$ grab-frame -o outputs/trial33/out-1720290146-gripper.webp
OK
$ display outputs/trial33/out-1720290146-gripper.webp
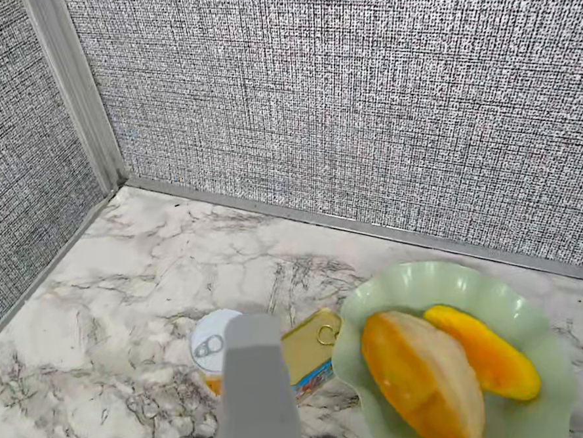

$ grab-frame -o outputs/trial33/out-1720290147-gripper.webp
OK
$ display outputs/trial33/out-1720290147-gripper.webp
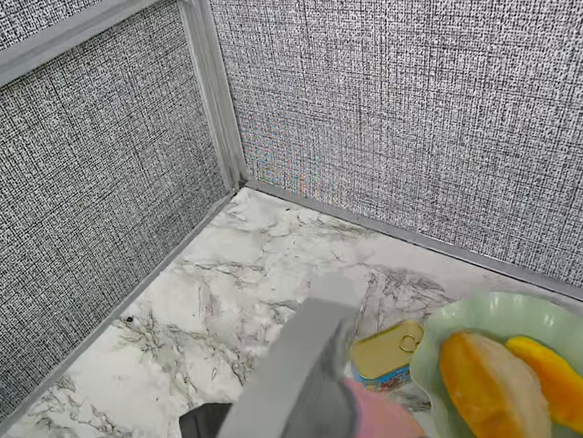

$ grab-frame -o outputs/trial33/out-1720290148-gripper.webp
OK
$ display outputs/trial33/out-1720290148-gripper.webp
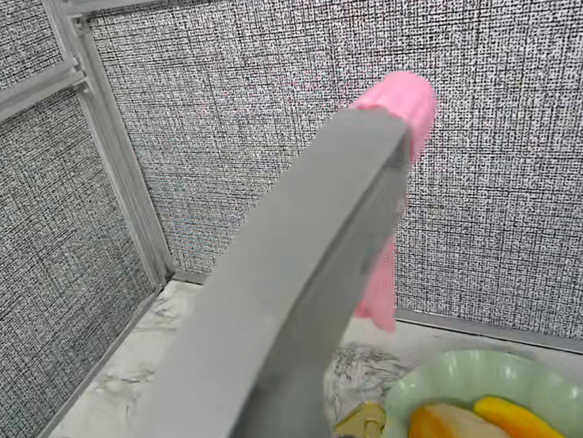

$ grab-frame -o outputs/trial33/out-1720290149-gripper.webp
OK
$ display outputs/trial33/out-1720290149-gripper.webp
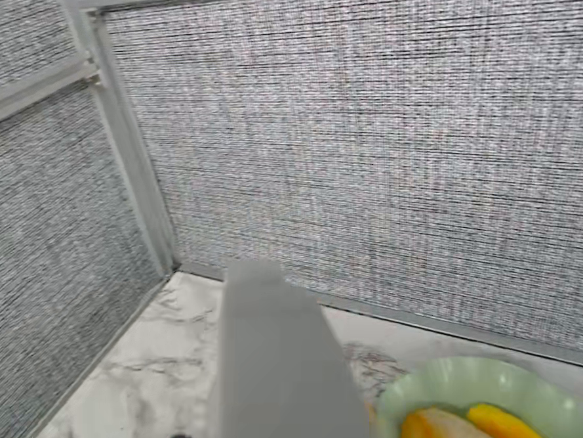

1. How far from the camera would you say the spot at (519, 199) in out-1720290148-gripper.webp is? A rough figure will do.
54 centimeters
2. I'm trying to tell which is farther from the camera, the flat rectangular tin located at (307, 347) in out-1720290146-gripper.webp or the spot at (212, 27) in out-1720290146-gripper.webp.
the spot at (212, 27) in out-1720290146-gripper.webp
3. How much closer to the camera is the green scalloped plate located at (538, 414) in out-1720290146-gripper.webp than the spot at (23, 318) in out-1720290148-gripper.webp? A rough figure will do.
18 centimeters
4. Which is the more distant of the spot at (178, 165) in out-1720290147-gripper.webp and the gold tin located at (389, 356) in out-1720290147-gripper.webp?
the spot at (178, 165) in out-1720290147-gripper.webp
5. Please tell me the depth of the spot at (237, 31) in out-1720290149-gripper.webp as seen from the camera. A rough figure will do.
57 centimeters
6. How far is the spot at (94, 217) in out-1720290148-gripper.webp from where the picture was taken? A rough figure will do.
73 centimeters
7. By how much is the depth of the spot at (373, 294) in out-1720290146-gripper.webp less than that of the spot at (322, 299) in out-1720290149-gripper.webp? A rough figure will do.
21 centimeters
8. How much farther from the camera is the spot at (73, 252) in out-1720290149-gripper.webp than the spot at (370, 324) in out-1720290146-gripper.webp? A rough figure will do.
21 centimeters
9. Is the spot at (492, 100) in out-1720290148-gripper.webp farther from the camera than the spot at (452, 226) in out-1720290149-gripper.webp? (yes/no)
no
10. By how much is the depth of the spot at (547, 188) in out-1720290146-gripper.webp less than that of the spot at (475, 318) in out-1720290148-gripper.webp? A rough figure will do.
10 centimeters
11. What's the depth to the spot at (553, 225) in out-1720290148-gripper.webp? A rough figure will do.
54 centimeters
